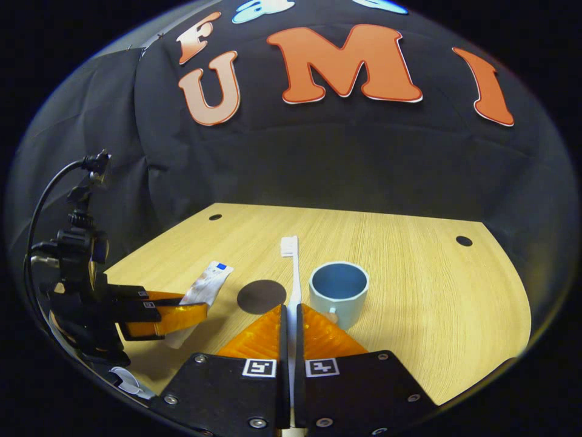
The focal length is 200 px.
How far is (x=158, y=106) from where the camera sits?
640 millimetres

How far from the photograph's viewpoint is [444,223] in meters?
0.48

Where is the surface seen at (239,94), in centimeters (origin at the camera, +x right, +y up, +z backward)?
(-17.5, 48.1, -52.3)

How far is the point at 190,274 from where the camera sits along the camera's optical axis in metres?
0.39

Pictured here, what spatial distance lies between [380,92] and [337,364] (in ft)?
1.87

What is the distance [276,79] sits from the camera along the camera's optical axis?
17.59 inches

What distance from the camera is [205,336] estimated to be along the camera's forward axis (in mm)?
241

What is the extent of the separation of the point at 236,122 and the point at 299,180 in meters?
0.34

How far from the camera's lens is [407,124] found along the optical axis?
1.269 ft

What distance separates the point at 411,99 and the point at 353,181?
1.126 feet

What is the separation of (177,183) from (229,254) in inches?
27.42

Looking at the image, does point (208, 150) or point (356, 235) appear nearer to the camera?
point (356, 235)

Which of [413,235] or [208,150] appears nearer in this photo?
[413,235]

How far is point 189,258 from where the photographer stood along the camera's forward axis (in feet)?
1.50

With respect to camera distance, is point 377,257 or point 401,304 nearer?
point 401,304

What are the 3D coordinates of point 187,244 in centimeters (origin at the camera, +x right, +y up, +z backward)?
(-31.7, -9.0, -53.0)

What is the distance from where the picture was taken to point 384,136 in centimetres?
44.1
